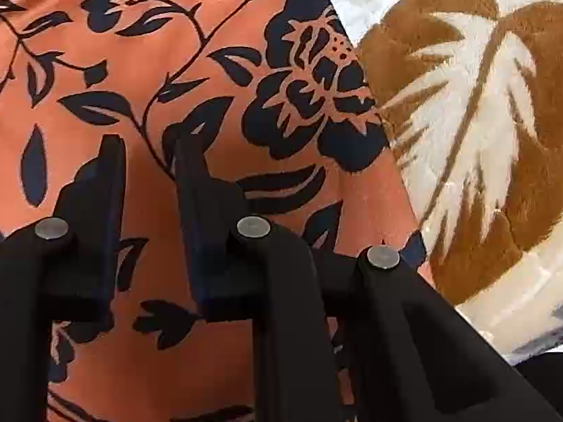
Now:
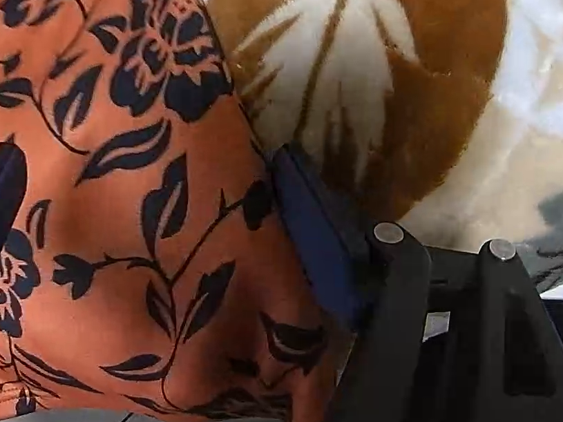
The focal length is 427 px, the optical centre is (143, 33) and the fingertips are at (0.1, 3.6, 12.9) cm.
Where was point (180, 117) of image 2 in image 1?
[338, 165]
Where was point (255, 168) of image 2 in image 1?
[414, 220]
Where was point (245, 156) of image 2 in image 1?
[404, 208]
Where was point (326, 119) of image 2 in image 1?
[465, 178]
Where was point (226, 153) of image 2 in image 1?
[390, 204]
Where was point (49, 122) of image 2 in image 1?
[155, 149]
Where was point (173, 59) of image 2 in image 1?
[333, 105]
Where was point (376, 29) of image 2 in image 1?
[509, 105]
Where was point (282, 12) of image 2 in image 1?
[430, 76]
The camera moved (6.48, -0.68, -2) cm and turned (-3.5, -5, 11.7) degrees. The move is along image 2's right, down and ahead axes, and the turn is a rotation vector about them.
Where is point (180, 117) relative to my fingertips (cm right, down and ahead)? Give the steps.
Same point in image 1: (338, 165)
Lens distortion: too large to triangulate
Depth by eye ≈ 13.3 cm
Right of the camera = (x − centre x) × depth ÷ focal length = (180 − 143) × 13.3 ÷ 427 = 1.2 cm
Down from the camera = (y − centre y) × depth ÷ focal length = (117 − 33) × 13.3 ÷ 427 = 2.6 cm
Offset = (right, down, depth) − fingertips = (1.2, 2.6, 13.3) − (0.1, 3.6, 12.9) = (1.1, -1.0, 0.4) cm
Would closing now pinch that exact spot? maybe
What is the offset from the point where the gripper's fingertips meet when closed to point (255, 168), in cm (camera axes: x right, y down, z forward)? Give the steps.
Same point in image 1: (414, 220)
Lens distortion: too large to triangulate
Depth by eye ≈ 11.2 cm
Right of the camera ≈ 3.1 cm
Down from the camera ≈ 3.8 cm
Offset = (right, down, depth) − fingertips = (3.1, 3.8, 11.2) − (0.1, 3.6, 12.9) = (3.0, 0.2, -1.7) cm
Would closing now pinch that exact spot? maybe
